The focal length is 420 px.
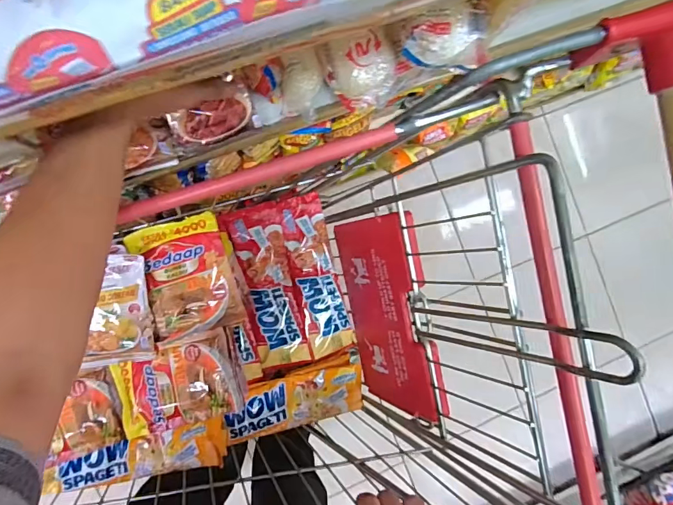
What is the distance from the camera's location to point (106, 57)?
0.177 meters

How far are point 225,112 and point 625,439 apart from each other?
1.484 m

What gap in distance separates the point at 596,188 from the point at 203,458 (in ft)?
4.426

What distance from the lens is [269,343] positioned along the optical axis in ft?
2.032

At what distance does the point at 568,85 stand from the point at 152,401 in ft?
4.294

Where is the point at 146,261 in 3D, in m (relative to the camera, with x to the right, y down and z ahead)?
(-0.228, 0.011, 0.484)

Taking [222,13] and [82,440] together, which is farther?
[82,440]

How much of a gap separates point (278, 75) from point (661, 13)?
0.329 meters

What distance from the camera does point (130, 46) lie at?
17.7 cm

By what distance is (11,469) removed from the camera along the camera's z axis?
16.9 centimetres

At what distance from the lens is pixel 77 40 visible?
6.47 inches

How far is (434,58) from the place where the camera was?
1.435 ft

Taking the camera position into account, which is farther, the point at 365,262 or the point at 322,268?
the point at 322,268

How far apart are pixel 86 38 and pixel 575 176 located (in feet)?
4.959

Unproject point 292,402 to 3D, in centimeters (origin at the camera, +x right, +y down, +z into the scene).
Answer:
(-6.7, 22.4, 61.6)

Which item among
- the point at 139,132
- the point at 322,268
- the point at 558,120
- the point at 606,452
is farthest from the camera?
the point at 558,120

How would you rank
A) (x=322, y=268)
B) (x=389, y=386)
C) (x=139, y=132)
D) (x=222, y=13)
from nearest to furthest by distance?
(x=222, y=13) → (x=139, y=132) → (x=389, y=386) → (x=322, y=268)

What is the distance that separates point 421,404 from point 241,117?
1.300 ft

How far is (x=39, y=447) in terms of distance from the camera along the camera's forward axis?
20.3cm

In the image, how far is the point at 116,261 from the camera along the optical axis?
0.468 m

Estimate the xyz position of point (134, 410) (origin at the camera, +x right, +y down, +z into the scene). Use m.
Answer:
(-0.247, 0.193, 0.490)

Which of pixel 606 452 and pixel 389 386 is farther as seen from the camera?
pixel 389 386

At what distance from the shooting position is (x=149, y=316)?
0.488m
